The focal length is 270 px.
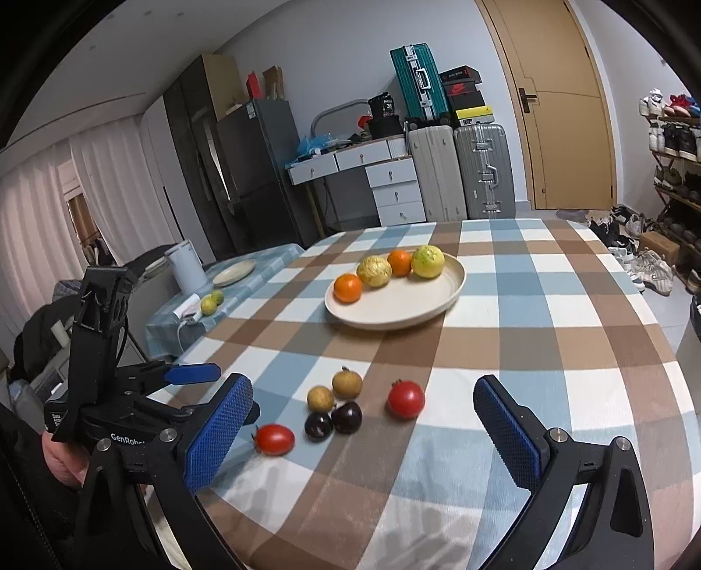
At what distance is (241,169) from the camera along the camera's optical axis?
201.2 centimetres

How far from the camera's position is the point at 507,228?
0.501 metres

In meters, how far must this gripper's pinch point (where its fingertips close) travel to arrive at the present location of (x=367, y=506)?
0.108

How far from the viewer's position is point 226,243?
104.53 inches

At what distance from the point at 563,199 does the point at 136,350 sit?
10.461 ft

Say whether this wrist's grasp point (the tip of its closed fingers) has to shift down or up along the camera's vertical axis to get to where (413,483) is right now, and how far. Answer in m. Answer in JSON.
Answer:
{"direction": "down", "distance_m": 0.091}

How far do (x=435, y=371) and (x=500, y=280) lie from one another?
0.189 m

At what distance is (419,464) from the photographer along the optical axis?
17.0 centimetres

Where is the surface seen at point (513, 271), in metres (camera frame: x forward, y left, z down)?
(0.355, -0.224, -0.048)

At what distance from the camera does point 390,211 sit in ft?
6.231

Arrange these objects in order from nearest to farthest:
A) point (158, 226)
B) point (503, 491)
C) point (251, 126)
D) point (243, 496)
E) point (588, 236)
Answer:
1. point (503, 491)
2. point (243, 496)
3. point (588, 236)
4. point (251, 126)
5. point (158, 226)

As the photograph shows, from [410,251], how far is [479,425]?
378 mm

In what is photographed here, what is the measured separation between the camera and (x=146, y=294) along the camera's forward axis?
3.288ft

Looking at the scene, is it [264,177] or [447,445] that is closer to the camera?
[447,445]

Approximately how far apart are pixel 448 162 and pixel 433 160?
0.107 meters

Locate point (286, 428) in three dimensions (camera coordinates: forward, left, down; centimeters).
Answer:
(20.8, 6.6, 10.7)

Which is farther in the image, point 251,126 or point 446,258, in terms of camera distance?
point 251,126

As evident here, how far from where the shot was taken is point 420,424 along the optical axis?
0.658 feet

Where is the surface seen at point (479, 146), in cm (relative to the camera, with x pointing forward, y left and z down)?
(138.3, -74.6, -100.3)

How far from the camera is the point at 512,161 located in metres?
1.753

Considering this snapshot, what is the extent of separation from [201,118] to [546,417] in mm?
3101

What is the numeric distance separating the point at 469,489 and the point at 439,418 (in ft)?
0.225

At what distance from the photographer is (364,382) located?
257 millimetres

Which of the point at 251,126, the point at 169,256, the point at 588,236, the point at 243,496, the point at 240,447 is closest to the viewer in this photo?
the point at 243,496

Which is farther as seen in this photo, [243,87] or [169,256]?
[243,87]

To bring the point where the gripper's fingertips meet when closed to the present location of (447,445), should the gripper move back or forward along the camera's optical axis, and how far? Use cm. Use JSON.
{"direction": "forward", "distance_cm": 4.8}

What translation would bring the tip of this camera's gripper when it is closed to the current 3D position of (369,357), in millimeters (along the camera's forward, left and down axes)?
(160, -6, 22)
